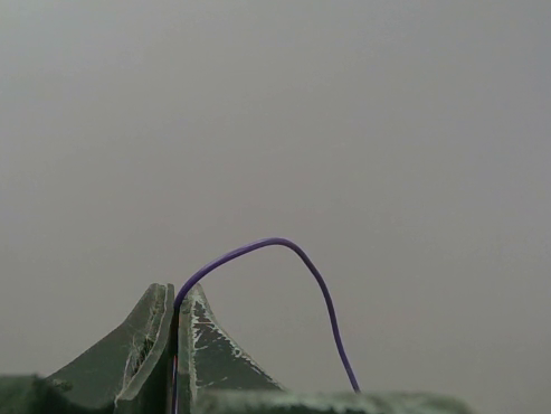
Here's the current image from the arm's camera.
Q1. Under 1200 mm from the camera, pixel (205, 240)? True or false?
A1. true

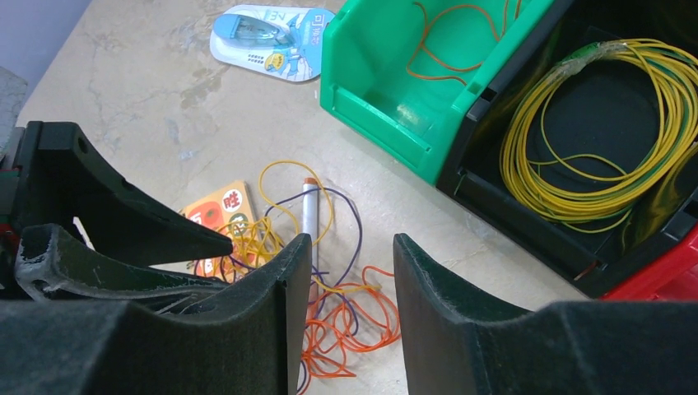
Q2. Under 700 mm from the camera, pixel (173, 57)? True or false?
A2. true

